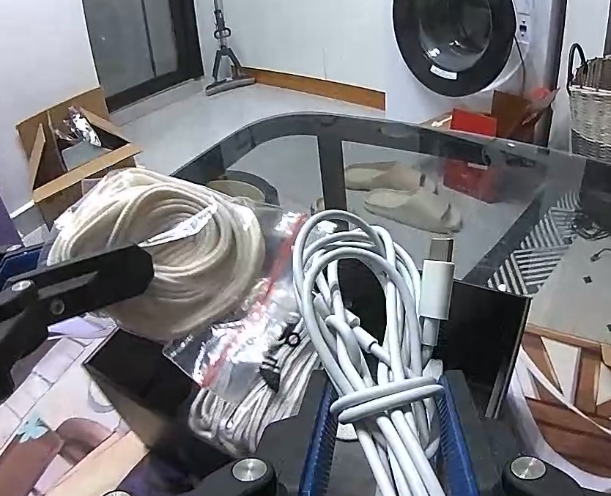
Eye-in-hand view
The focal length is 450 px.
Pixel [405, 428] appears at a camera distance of 0.09 metres.
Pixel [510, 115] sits 1.21 metres from the camera.
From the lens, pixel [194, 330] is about 0.17 metres away.
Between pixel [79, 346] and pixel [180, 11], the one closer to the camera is pixel [79, 346].
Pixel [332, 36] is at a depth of 1.77 metres.
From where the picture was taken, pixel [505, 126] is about 1.20 metres away.
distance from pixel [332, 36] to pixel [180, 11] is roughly 0.93 metres
